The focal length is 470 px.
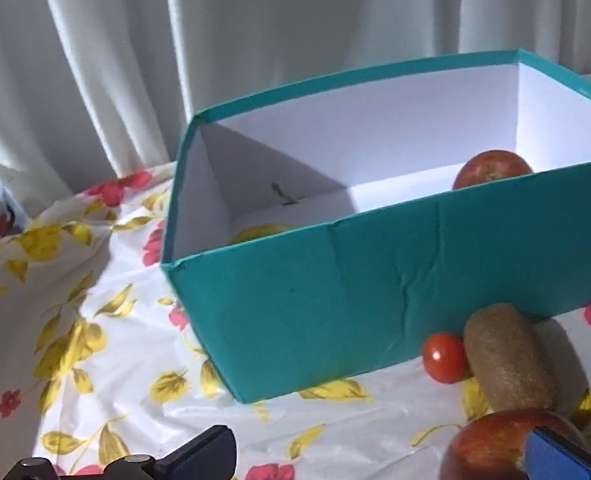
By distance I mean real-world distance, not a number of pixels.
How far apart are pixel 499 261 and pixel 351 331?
86 mm

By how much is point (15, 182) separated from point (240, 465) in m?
0.457

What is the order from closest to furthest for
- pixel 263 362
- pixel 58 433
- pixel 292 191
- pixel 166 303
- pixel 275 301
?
pixel 275 301, pixel 263 362, pixel 58 433, pixel 166 303, pixel 292 191

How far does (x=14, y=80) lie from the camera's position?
18.60 inches

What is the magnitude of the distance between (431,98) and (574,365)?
0.834ft

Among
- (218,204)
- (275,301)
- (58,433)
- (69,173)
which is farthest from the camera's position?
(69,173)

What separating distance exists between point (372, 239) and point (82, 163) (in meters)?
0.464

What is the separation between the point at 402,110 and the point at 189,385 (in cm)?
27.7

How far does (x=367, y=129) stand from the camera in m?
0.401

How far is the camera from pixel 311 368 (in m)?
0.256

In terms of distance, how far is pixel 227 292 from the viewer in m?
0.219

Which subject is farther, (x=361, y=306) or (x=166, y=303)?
(x=166, y=303)

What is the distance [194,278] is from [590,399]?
21.4cm

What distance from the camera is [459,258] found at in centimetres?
22.3

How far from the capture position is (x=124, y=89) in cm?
48.0

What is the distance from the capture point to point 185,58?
1.554ft

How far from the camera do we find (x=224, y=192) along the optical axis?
1.375 ft

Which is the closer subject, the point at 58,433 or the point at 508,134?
the point at 58,433

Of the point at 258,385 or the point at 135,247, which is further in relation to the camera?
the point at 135,247

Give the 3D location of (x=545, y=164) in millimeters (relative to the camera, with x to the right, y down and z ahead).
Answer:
(217, -75, 378)

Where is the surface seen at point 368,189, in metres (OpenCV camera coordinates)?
(0.064, -0.046, 0.420)

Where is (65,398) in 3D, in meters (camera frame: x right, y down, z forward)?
(-0.174, 0.107, 0.306)

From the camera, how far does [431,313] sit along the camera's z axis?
0.243m
